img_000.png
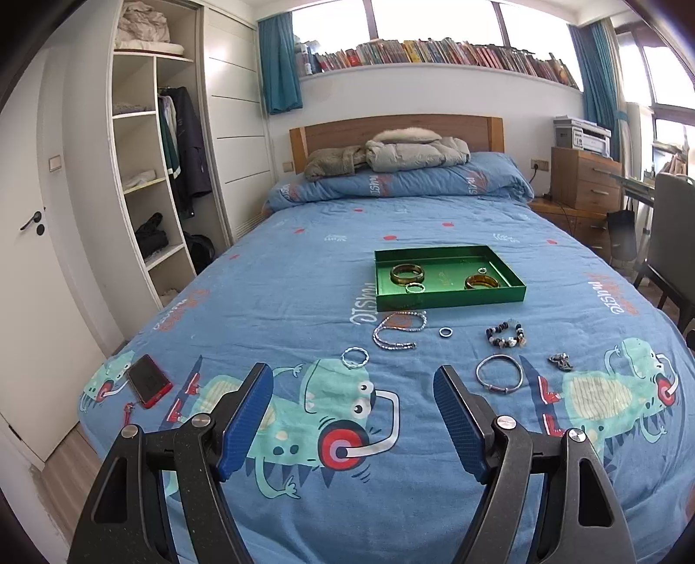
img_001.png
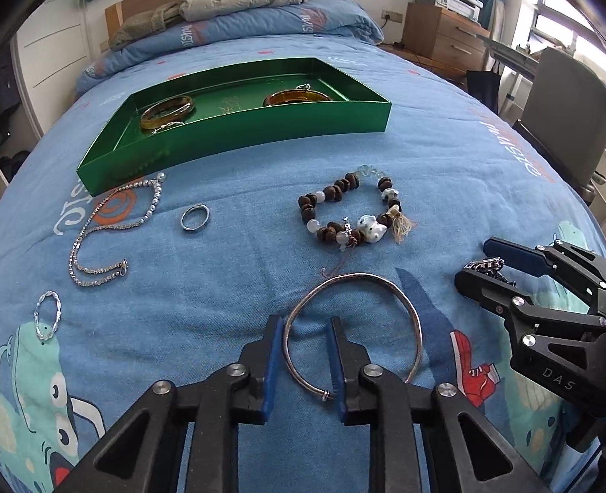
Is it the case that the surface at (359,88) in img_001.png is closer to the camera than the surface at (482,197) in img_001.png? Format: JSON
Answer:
{"estimate": false}
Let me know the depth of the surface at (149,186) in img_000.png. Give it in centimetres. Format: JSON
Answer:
{"estimate_cm": 99.1}
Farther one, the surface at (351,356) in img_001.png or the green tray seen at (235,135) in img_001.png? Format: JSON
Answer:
{"estimate": "green tray seen at (235,135) in img_001.png"}
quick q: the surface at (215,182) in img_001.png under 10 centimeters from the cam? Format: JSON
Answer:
{"estimate": false}
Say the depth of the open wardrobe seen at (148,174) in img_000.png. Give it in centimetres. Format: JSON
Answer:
{"estimate_cm": 93.6}
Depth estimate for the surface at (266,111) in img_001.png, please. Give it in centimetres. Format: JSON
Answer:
{"estimate_cm": 17.6}
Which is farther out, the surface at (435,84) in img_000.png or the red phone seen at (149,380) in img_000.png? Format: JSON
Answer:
{"estimate": "surface at (435,84) in img_000.png"}
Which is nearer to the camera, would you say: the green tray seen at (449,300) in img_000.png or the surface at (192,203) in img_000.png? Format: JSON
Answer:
{"estimate": "green tray seen at (449,300) in img_000.png"}
